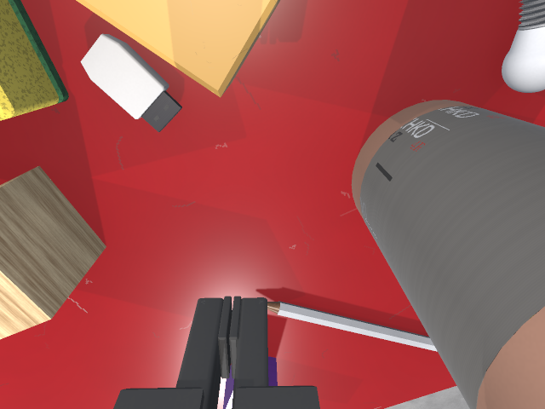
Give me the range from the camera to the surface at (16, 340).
7.5 in.
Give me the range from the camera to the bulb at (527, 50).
4.5 in.
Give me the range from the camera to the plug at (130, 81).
4.7 in.
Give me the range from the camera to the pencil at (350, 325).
7.2 in.
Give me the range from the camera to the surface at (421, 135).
4.3 in.
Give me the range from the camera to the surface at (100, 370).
8.1 in.
